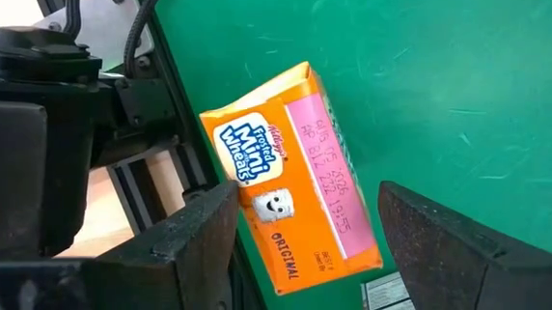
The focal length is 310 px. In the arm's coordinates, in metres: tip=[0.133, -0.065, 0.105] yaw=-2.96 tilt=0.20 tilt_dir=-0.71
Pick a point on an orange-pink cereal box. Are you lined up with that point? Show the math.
Orange-pink cereal box: at (292, 189)
Where the gripper would land: (309, 193)
Offset right in the picture ~ -0.005 m
Offset up in the picture ~ 0.004 m
Picture right, in the arm's axes = (cos(yaw), sin(yaw)) = (cos(-2.96), sin(-2.96)) = (-0.984, -0.181)
Picture up, in the arm's axes = (-sin(yaw), cos(yaw)) = (0.181, -0.984)
Move = offset right * picture right + offset up * picture up = -0.005 * (-0.984, -0.181) + 0.004 * (0.181, -0.984) = (0.006, -0.003) m
Target = tip + move = (0.133, -0.065) + (0.006, -0.003) = (0.139, -0.068) m
Length of the move = sqrt(0.006**2 + (-0.003)**2) = 0.007 m
Lined up (within 0.02 m)? 0.007 < 0.02, so yes
